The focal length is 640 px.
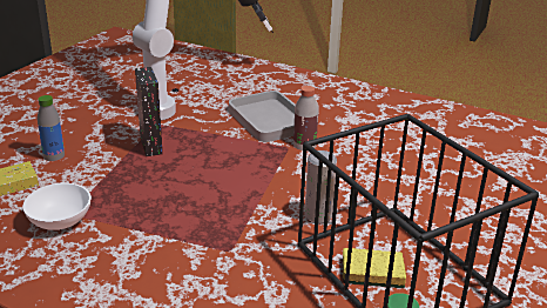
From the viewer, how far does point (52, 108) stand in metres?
1.352

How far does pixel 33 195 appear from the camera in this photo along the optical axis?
121.9 cm

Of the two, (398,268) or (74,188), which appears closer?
(398,268)

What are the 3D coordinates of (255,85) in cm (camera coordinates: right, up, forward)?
(-5.1, 19.0, 176.7)

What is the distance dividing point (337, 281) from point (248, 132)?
21.46 inches

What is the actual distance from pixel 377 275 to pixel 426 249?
14.5 cm

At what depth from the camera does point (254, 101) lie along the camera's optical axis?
166.4cm

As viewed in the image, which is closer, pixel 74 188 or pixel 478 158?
pixel 478 158

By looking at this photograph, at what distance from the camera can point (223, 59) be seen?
192.0 cm

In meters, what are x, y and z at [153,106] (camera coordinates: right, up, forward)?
(-0.260, 0.102, 1.370)

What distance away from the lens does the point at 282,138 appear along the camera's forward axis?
1514 mm

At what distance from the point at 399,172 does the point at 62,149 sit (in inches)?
28.68

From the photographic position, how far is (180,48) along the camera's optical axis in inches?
78.18

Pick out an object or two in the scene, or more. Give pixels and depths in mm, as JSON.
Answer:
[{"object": "bowl", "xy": [56, 206], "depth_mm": 1245}, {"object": "can", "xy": [312, 188], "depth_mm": 1201}, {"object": "box", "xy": [148, 111], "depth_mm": 1372}, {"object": "tray", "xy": [264, 115], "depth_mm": 1606}]

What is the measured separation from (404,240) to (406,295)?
0.567 ft

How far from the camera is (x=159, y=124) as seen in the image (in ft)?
4.579

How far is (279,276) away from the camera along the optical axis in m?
1.110
